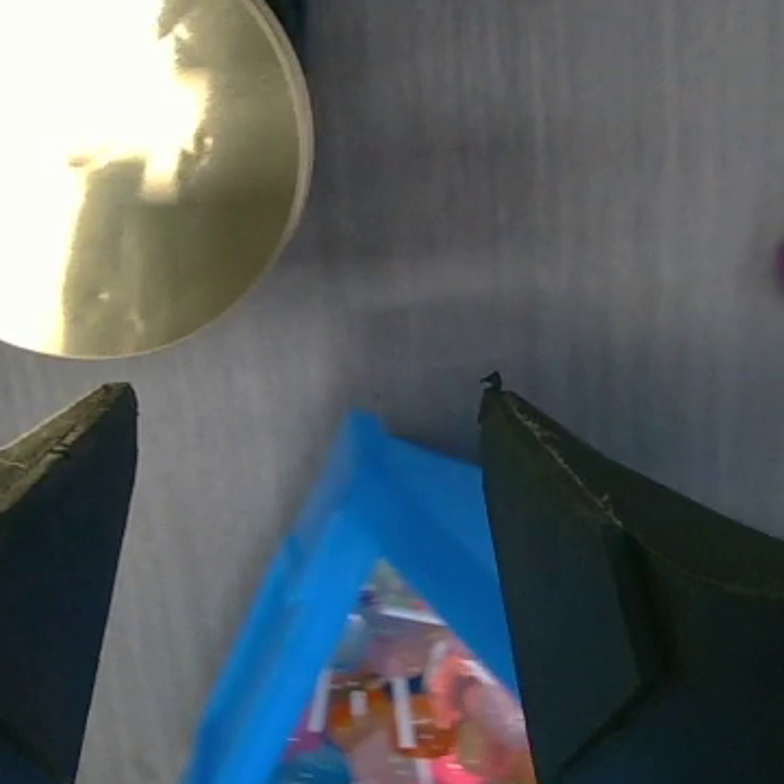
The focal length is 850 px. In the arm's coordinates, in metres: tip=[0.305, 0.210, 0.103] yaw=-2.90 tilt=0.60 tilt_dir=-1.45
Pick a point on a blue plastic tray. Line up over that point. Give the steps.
Blue plastic tray: at (350, 528)
Going straight down, the gripper lands at: (285, 285)
Gap right in the image ≈ 0.012 m
Gap up in the image ≈ -0.042 m
Image right, in the arm's axes = (cos(yaw), sin(yaw)) = (cos(-2.90), sin(-2.90)) = (-0.971, -0.239)
Image up, in the arm's axes = (-sin(yaw), cos(yaw)) = (0.239, -0.971)
Move = gap right * image right + gap up * image up = 0.012 * (-0.971, -0.239) + (-0.042) * (0.239, -0.971) = (-0.022, 0.038) m
Goal = tip + move = (0.305, 0.210) + (-0.022, 0.038) = (0.283, 0.248) m
Length of the move = sqrt((-0.022)^2 + 0.038^2) = 0.044 m
Lined up before the move (within 0.02 m)? 0.044 >= 0.02, so no
